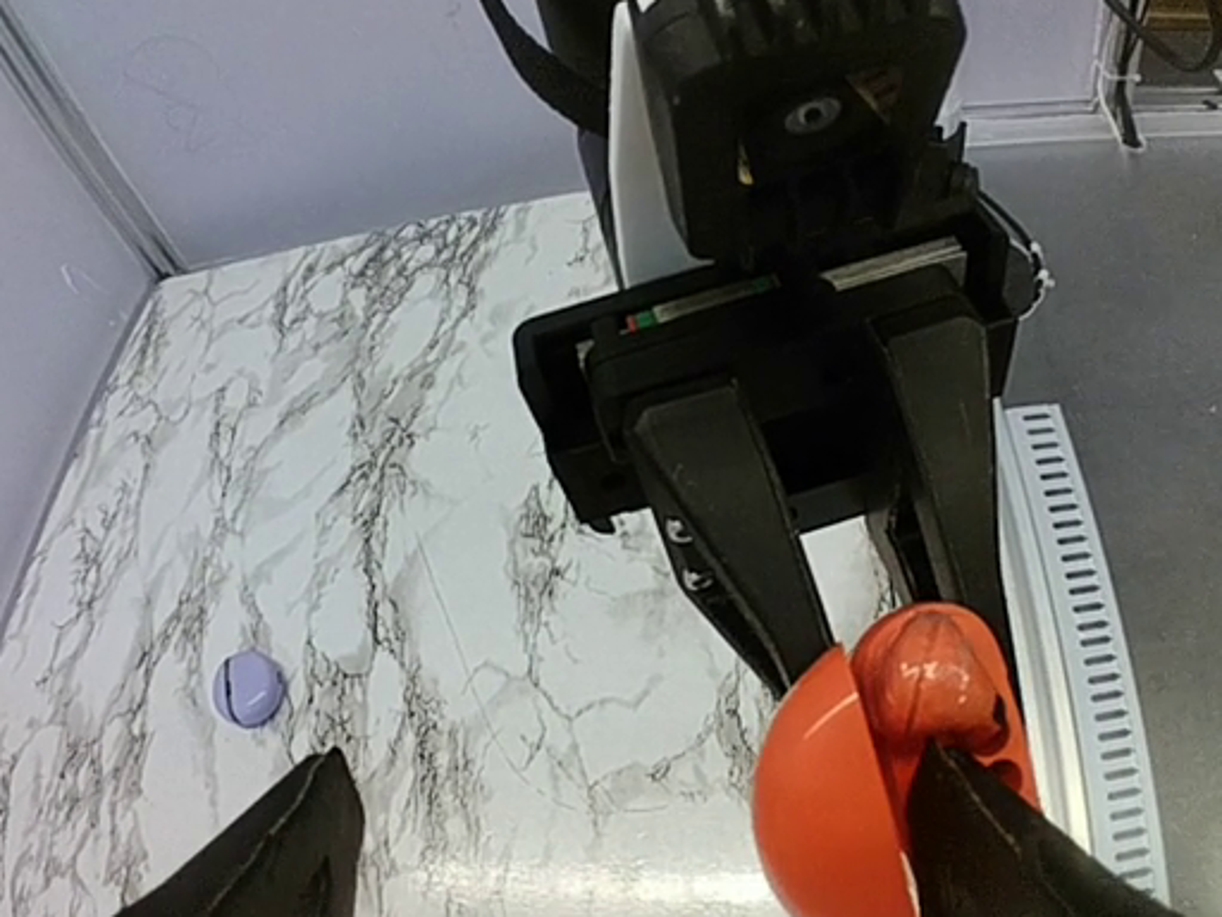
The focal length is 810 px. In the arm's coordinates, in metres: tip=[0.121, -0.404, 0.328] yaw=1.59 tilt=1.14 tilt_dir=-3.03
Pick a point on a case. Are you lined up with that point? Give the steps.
Case: at (841, 808)
Where the gripper would land if lowered straight down: (770, 904)
Gap right in the picture ~ 0.025 m
Gap up in the picture ~ -0.003 m
Picture right, in the arm's axes = (cos(yaw), sin(yaw)) = (cos(1.59), sin(1.59)) = (-0.019, 1.000)
Picture up, in the arm's axes = (-sin(yaw), cos(yaw)) = (-1.000, -0.019)
Move = gap right * picture right + gap up * picture up = 0.025 * (-0.019, 1.000) + (-0.003) * (-1.000, -0.019) = (0.003, 0.025) m
New position = tip + move = (0.121, -0.404) + (0.003, 0.025) = (0.124, -0.379) m
Length of the move = sqrt(0.003**2 + 0.025**2) = 0.025 m
Lined up (within 0.02 m)? 0.025 >= 0.02, so no
